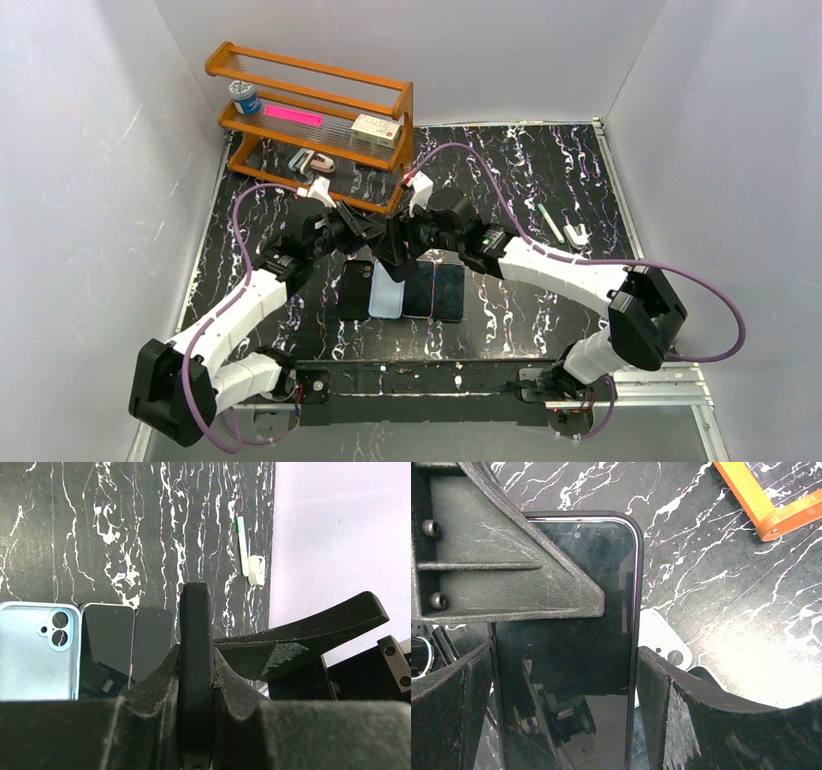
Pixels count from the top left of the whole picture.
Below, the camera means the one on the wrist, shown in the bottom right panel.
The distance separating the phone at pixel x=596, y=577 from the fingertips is 4 cm.
